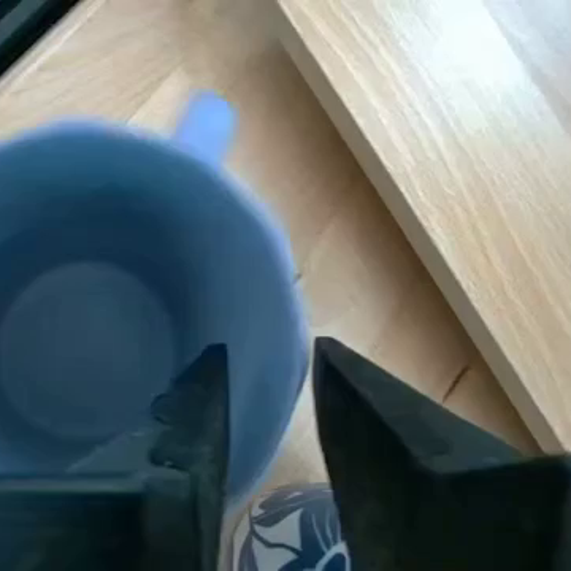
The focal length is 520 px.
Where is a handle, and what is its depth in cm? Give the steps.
Location: (205, 129)
Endpoints: (185, 114), (231, 138)
Size in pixels = sqrt((231 - 185)**2 + (138 - 114)**2) = 52 px
True size ~ 2.2 cm
Distance from the camera = focal length * true size / size in pixels = 520 * 2.2 / 52 = 22.0 cm
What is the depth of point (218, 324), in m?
0.153
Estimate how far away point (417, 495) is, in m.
0.058
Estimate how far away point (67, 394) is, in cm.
18.1
